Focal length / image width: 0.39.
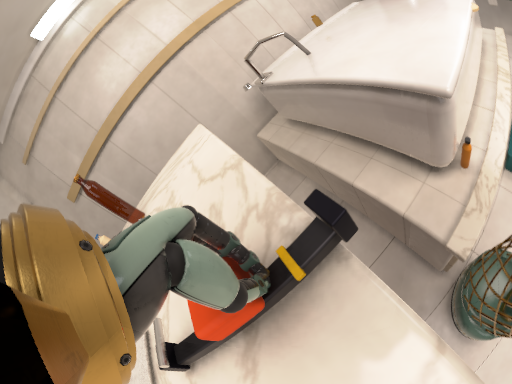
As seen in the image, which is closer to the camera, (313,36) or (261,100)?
(313,36)

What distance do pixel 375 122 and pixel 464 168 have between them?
445 mm

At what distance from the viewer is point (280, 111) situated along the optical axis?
146.0 cm

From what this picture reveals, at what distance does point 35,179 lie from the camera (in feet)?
3.411

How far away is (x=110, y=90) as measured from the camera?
1.134 metres

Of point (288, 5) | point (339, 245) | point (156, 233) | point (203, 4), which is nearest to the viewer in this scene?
point (156, 233)

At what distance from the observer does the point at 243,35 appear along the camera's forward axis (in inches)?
53.05

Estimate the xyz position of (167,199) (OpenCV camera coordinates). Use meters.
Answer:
(-0.258, 0.022, 0.539)

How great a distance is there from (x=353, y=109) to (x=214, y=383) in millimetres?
944

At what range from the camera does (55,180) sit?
45.82 inches

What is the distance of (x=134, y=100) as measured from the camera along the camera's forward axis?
1262mm

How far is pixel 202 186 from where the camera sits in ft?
1.338

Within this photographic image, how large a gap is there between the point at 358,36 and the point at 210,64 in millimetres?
1152

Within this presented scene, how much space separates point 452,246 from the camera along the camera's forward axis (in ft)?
1.324

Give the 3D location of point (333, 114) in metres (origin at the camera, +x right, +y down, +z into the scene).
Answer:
(0.396, -0.396, 0.910)

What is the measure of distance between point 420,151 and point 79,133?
2.211m

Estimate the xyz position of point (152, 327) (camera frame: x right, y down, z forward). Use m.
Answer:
(-0.182, 0.239, 0.259)

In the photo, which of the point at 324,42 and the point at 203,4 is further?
the point at 203,4

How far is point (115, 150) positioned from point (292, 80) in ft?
4.801

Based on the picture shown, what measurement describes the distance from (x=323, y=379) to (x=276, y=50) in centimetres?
203.5

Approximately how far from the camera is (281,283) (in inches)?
5.68

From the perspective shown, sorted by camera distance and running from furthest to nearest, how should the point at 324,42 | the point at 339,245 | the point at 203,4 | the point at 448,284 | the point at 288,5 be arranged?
the point at 288,5 → the point at 203,4 → the point at 324,42 → the point at 448,284 → the point at 339,245
